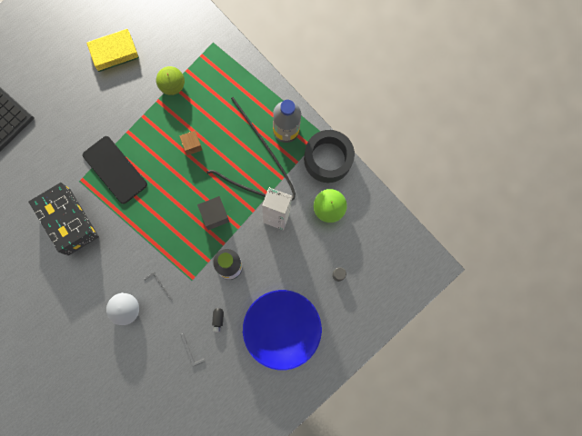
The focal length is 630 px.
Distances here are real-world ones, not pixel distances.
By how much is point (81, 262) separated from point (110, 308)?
0.143m

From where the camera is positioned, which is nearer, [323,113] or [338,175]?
[338,175]

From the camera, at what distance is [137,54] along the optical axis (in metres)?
1.449

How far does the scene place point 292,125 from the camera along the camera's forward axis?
1.322 metres

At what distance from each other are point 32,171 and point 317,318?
27.88 inches

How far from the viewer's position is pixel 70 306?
1345 mm

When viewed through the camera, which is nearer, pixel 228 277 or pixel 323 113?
pixel 228 277

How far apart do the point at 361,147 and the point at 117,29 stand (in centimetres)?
113.0

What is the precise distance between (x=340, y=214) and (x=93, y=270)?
1.793 ft

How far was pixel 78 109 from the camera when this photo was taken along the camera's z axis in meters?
1.426

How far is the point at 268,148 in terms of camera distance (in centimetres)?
141.5

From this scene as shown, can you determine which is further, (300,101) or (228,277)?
(300,101)

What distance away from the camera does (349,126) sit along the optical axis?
2.373 metres

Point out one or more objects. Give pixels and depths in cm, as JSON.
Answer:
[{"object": "bowl", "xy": [282, 330], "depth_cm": 134.5}, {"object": "phone", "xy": [115, 170], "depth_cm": 139.4}, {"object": "bottle", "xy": [286, 121], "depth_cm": 130.9}]

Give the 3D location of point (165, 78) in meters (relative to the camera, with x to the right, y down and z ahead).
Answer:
(-0.277, -0.307, 1.385)

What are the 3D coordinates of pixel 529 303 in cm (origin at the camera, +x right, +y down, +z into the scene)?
(86.0, 31.0, 227.0)

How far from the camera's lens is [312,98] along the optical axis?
7.838ft

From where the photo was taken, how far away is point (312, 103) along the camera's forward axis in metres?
2.386
